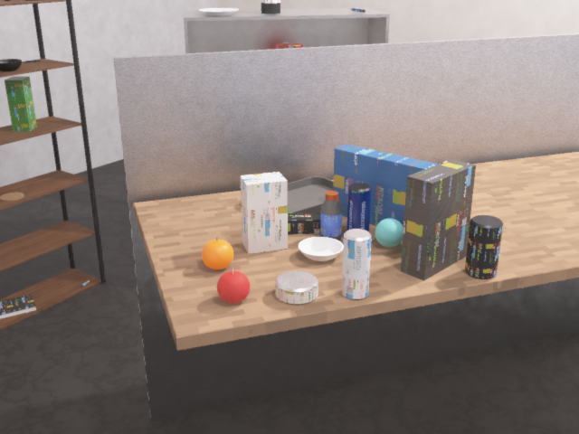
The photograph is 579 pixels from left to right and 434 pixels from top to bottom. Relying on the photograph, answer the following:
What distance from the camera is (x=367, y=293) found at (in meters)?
1.309

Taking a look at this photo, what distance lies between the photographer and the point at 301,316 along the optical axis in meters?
1.253

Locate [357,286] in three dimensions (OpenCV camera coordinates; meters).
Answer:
(0.133, 0.135, 1.287)

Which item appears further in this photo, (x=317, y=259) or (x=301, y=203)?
(x=301, y=203)

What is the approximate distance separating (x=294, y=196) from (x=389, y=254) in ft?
1.389

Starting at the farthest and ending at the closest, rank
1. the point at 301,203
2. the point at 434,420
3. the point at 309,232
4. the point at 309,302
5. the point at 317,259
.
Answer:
the point at 434,420, the point at 301,203, the point at 309,232, the point at 317,259, the point at 309,302

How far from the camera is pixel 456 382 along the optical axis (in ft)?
7.517

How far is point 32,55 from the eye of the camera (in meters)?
3.967

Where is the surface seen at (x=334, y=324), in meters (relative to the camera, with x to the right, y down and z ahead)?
(0.149, 0.357, 2.203)

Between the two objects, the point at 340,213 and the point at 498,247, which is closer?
the point at 498,247

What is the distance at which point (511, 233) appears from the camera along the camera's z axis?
1.601 metres

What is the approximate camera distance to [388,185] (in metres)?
1.586

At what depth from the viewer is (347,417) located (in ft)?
6.977

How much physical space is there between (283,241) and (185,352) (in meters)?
0.725

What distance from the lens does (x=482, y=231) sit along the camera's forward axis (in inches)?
52.80

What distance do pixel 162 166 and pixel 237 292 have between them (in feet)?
2.209

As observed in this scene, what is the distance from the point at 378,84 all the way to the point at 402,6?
252.8 cm
